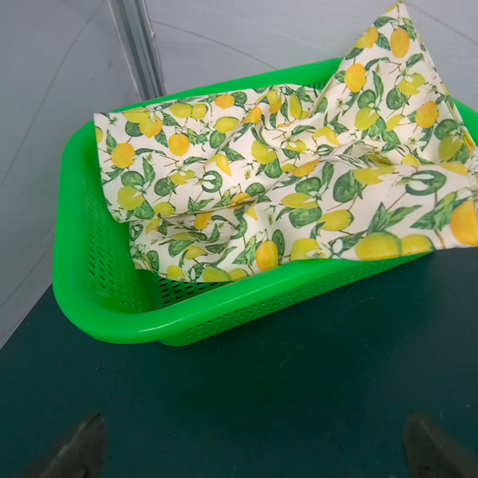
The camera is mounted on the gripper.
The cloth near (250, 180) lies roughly 21.5 cm from the fingertips.
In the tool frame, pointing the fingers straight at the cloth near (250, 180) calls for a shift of 0.2 cm to the right and 2.6 cm up.
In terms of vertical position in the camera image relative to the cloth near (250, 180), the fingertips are further down.
